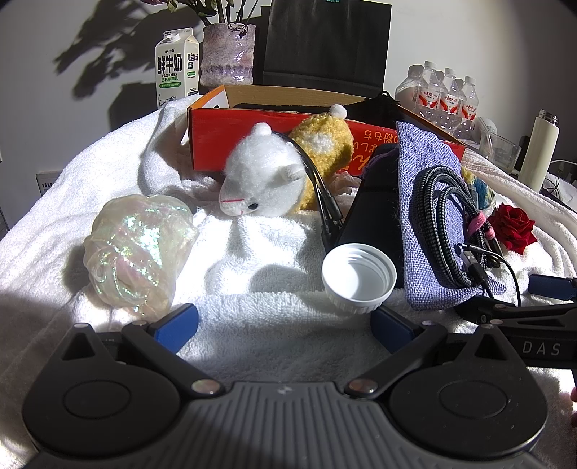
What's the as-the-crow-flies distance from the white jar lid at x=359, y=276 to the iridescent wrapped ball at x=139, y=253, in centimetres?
The distance is about 11.3 cm.
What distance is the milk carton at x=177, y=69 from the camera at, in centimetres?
About 41.6 cm.
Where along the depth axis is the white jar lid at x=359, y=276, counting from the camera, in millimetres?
I'd say 144 mm.
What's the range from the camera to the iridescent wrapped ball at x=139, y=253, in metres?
0.110 m from the camera.
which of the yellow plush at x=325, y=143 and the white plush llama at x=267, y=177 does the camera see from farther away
The more distant is the yellow plush.
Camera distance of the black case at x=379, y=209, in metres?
Looks like 0.181 m.
